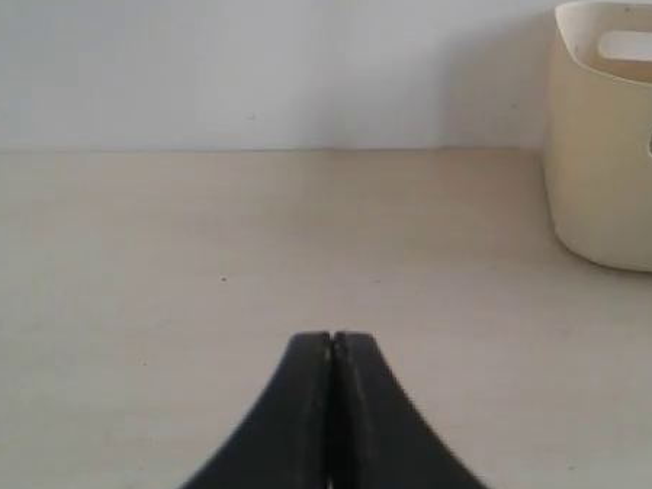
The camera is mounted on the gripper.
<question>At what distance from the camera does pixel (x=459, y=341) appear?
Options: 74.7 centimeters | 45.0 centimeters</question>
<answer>45.0 centimeters</answer>
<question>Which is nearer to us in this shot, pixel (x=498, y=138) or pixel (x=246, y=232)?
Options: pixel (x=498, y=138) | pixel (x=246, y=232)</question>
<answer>pixel (x=246, y=232)</answer>
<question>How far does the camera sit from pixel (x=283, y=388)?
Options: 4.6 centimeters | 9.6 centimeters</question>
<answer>9.6 centimeters</answer>
